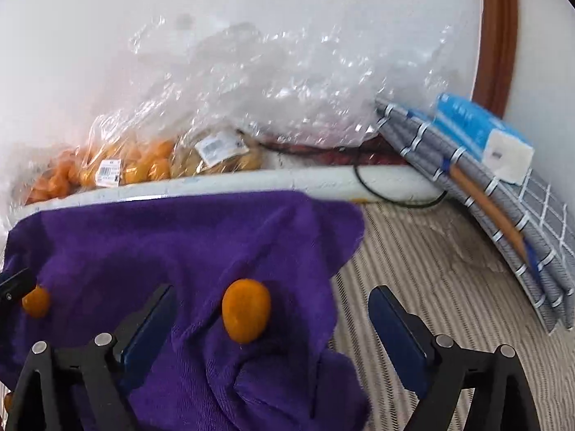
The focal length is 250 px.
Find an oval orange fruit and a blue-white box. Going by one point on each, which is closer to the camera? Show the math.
Oval orange fruit: pixel (245, 310), depth: about 14.6 cm
Blue-white box: pixel (482, 135), depth: about 19.9 cm
Compare the depths: 14.6 < 19.9
Closer: oval orange fruit
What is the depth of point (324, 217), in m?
0.203
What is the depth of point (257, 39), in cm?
27.3
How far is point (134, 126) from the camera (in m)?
0.302
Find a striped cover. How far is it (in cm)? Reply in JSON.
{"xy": [433, 288], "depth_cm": 17.5}
